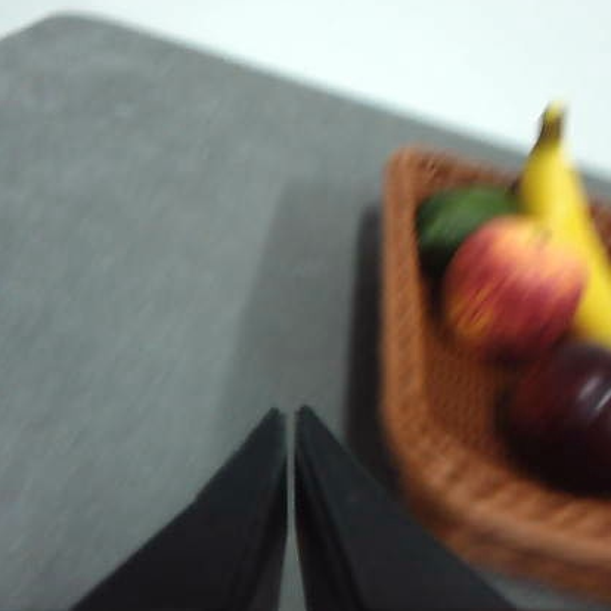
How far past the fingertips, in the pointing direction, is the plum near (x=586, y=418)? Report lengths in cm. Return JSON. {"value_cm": 12.3}
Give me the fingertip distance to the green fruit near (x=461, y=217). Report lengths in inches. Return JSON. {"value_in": 11.8}
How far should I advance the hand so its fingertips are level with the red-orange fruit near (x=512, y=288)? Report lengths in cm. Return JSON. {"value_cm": 20.2}
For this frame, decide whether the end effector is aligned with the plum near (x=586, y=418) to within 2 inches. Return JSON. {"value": false}
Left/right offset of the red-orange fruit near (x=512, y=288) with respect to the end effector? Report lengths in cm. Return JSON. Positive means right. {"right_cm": 10.8}
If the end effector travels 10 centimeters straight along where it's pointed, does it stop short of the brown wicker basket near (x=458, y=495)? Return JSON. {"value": false}
